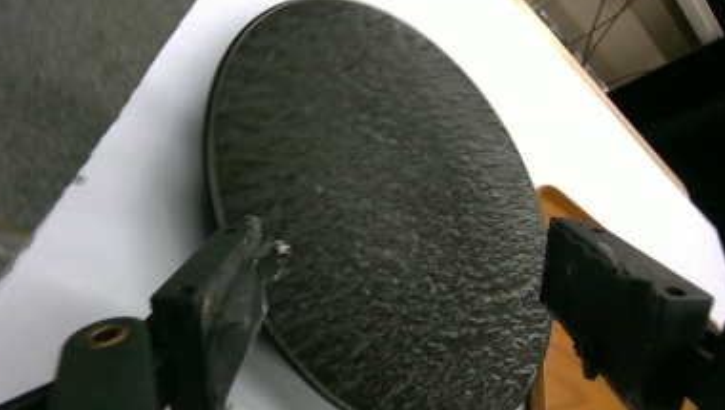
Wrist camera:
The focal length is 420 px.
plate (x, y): (x=380, y=214)
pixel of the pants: Not in frame.
